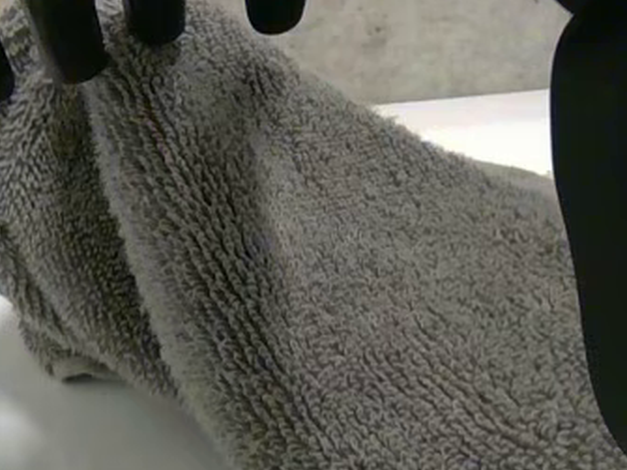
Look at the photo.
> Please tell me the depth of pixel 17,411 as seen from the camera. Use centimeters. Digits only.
37.1
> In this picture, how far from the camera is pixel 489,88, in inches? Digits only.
34.1
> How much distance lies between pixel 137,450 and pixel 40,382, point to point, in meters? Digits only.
0.076
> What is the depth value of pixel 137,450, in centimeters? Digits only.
35.6
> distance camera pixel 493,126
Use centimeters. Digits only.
75.6
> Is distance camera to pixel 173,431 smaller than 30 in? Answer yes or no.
Yes.
